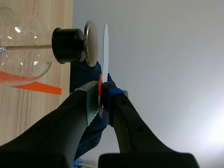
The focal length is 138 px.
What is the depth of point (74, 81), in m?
0.517
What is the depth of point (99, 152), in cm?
180.7
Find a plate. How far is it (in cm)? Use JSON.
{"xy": [90, 43], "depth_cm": 13.7}
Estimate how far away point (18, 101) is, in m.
0.240
